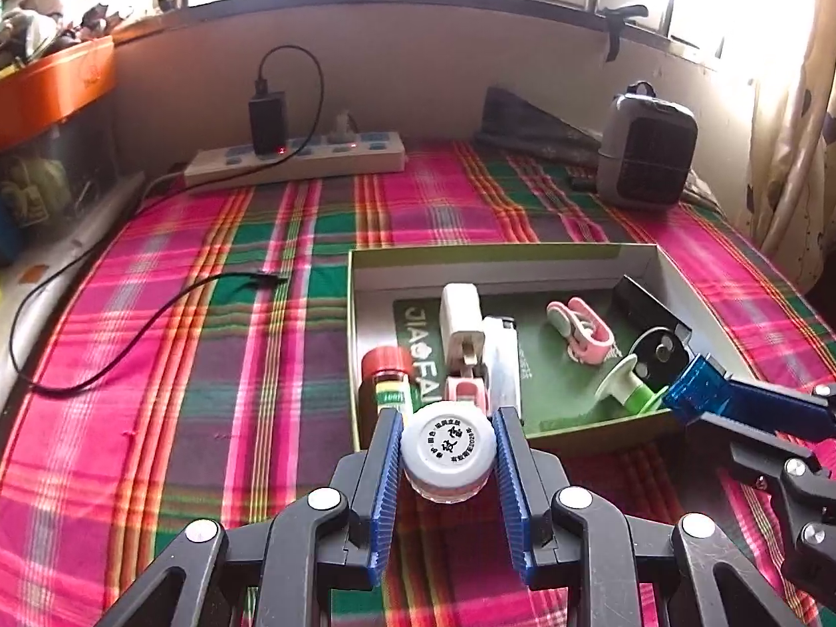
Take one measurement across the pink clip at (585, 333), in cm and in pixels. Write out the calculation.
Actual size ≈ 4.3 cm
Endpoints: (566, 305), (604, 360)
Apparent size = √((604 − 566)² + (360 − 305)²) = 67 px
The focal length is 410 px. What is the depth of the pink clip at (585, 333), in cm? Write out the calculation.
Distance = focal length × actual size / apparent size = 410 × 4.3 / 67 = 26.3 cm
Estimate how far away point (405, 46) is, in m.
0.44
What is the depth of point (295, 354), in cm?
23.6
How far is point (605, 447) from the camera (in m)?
0.20
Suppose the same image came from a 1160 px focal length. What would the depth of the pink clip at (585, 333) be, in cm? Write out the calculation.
Distance = focal length × actual size / apparent size = 1160 × 4.3 / 67 = 74.4 cm
